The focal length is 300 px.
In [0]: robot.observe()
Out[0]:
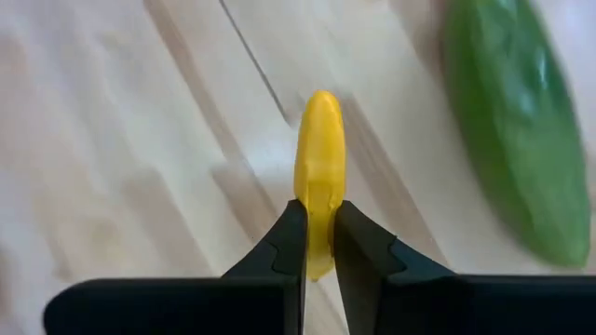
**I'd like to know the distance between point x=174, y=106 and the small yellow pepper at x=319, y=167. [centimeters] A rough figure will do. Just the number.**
13

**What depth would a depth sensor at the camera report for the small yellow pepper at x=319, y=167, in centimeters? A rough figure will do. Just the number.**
10

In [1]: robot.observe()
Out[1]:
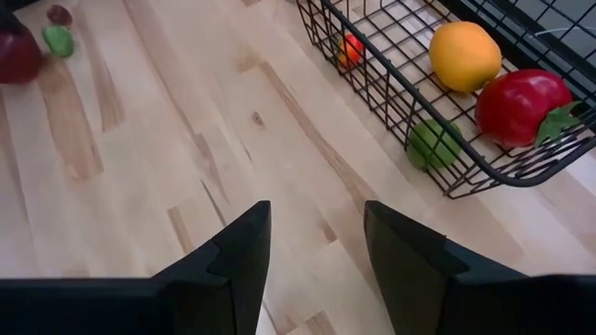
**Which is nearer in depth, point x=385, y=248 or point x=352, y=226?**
point x=385, y=248

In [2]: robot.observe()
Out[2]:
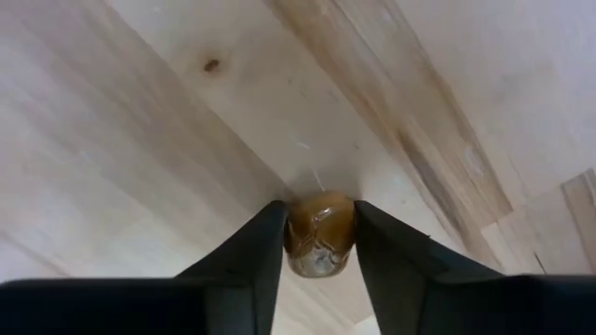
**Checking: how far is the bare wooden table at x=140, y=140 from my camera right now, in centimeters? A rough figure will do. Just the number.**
9

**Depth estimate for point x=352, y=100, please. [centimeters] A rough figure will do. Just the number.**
9

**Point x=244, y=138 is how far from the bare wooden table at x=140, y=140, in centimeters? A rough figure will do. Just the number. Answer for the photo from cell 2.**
3

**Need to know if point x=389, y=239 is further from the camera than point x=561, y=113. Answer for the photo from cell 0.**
nope

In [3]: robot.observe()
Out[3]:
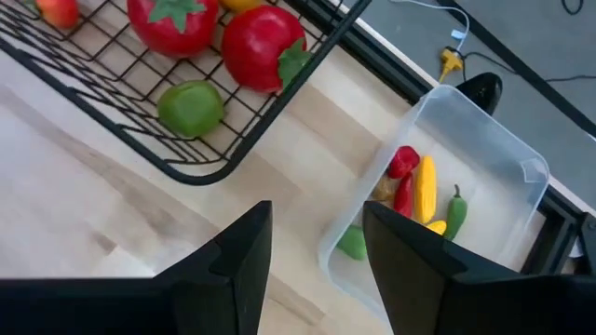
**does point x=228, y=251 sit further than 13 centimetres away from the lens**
nope

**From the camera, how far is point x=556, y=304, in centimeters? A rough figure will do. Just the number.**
4

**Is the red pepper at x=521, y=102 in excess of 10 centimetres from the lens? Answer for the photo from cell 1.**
yep

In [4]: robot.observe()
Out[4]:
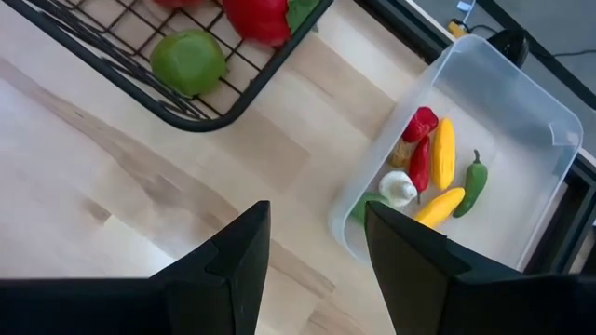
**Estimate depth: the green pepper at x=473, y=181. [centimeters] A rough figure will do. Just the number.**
27

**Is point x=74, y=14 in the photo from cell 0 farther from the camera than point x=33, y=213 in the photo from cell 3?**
nope

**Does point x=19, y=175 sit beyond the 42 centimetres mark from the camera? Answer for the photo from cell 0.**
nope

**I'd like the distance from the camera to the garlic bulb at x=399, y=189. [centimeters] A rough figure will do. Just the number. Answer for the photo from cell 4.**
25

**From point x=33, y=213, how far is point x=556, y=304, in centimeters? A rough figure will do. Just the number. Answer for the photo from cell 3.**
32

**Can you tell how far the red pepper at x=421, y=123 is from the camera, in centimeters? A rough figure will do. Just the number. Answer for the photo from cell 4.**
25

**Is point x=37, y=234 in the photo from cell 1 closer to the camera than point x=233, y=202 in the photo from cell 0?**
nope

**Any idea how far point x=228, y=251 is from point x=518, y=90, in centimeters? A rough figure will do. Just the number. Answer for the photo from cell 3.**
185

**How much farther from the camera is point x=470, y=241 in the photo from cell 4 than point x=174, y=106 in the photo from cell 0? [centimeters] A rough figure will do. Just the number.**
9

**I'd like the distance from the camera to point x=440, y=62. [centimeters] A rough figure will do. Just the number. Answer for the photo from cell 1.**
31

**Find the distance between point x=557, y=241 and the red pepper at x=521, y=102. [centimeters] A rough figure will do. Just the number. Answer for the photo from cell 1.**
13

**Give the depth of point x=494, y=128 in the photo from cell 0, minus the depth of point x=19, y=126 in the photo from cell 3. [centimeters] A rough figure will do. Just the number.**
-10

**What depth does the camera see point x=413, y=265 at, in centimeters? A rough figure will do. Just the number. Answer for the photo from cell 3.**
7

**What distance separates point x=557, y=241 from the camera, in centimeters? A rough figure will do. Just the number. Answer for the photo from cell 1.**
26

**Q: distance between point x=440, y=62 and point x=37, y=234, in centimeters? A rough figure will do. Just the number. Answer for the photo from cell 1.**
45

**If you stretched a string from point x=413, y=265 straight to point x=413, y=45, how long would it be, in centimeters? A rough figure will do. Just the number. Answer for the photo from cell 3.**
151

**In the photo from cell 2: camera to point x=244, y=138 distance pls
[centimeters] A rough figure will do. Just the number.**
10

